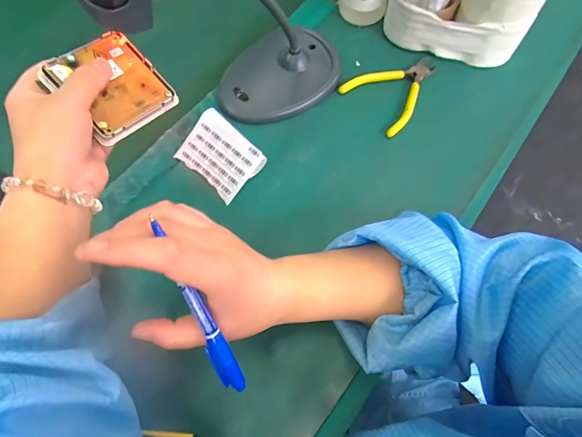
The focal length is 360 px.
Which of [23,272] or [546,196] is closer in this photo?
[23,272]

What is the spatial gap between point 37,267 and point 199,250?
11.0cm

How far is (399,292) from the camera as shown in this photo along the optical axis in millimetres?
289

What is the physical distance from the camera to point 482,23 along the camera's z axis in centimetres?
40.3

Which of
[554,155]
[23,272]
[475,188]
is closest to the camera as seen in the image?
[23,272]

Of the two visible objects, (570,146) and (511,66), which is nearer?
(511,66)

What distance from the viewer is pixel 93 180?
27.8cm

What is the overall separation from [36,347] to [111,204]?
0.687ft

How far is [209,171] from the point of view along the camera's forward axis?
404 millimetres

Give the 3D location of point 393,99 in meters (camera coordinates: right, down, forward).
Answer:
(0.125, -0.145, 0.439)

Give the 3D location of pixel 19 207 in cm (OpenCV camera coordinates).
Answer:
(-17.9, -0.7, 23.6)

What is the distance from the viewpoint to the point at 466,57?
44.9 cm

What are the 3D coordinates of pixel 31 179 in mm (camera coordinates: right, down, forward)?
(-172, -26, 238)

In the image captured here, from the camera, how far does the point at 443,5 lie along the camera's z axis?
0.419m

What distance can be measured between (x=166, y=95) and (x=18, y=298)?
19.1cm

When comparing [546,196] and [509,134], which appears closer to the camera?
[509,134]

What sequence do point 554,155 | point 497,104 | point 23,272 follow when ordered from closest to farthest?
point 23,272, point 497,104, point 554,155

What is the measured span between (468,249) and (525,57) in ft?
1.039

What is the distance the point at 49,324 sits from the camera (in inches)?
8.21

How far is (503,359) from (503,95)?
1.061ft

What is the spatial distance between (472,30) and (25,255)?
0.484 metres

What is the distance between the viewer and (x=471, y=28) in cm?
41.1

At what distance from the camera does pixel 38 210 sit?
239 millimetres
